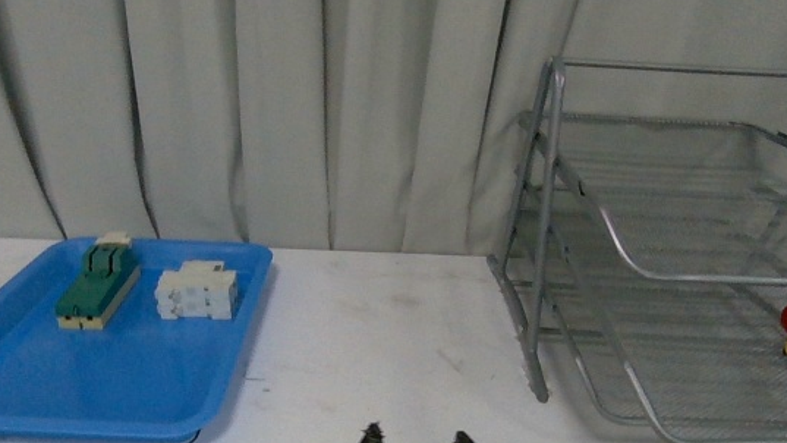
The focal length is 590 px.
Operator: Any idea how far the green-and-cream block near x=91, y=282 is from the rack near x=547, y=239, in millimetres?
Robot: ~455 mm
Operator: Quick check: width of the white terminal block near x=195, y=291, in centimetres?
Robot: I'd say 8.1 cm.
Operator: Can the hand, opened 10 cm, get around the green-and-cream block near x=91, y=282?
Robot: Yes.
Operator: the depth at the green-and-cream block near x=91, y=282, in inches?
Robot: Roughly 23.8 in from the viewpoint.
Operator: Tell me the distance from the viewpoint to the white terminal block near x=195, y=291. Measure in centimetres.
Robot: About 59.5 cm.
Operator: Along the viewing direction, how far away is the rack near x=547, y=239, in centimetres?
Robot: 52.5 cm or so.
